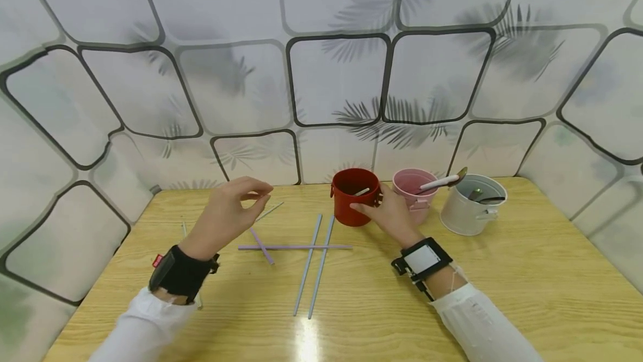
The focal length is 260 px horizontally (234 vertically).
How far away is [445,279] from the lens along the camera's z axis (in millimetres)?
398

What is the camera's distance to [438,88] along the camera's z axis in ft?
1.767

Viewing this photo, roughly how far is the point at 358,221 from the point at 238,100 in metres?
0.377

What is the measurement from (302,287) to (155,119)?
471 millimetres

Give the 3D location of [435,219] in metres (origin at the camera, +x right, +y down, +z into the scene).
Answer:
(0.259, 0.096, 0.605)

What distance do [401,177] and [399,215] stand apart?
0.508 ft

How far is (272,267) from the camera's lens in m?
0.522

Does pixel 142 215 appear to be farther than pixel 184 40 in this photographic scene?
Yes

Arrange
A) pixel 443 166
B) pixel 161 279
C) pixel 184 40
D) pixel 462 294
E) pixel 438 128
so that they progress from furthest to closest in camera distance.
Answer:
pixel 443 166, pixel 438 128, pixel 184 40, pixel 462 294, pixel 161 279

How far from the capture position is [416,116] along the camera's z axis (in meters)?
0.575

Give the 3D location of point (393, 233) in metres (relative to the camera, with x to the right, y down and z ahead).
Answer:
(0.123, 0.099, 0.449)

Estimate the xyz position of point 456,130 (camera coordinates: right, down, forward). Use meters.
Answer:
(0.312, -0.130, 0.608)

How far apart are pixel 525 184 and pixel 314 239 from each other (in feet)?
1.879

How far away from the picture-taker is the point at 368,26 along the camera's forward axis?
448 millimetres

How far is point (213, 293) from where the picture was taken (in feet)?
1.583

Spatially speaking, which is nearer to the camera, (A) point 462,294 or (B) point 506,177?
(A) point 462,294

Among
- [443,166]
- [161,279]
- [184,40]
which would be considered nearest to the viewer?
[161,279]

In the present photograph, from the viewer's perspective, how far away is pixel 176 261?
0.331 m

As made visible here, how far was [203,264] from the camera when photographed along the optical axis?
13.77 inches

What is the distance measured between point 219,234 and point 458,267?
37.0 cm

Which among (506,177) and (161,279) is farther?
(506,177)

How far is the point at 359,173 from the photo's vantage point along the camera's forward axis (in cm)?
55.5

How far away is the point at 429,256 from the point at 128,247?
2.015 feet
